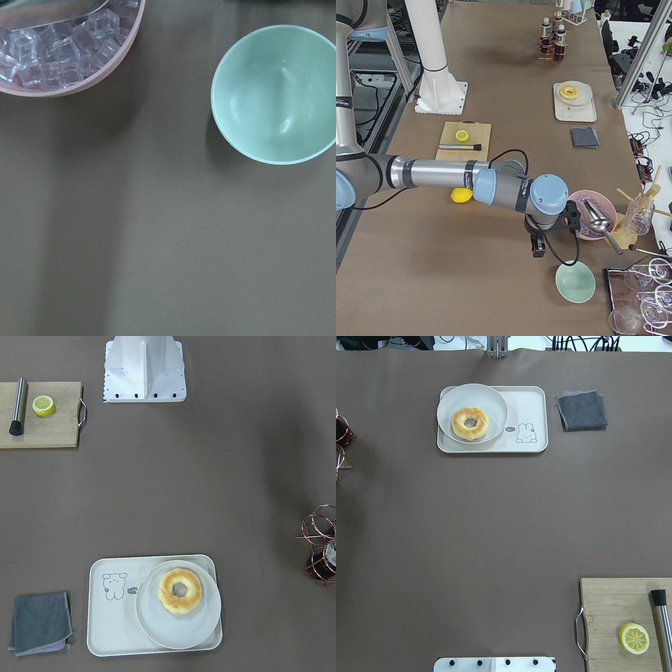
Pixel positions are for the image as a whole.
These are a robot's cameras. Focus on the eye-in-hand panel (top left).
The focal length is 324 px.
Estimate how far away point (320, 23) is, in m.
0.367
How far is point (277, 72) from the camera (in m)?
0.363
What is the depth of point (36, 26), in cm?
31.5
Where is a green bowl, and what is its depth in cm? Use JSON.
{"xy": [282, 94], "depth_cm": 36.4}
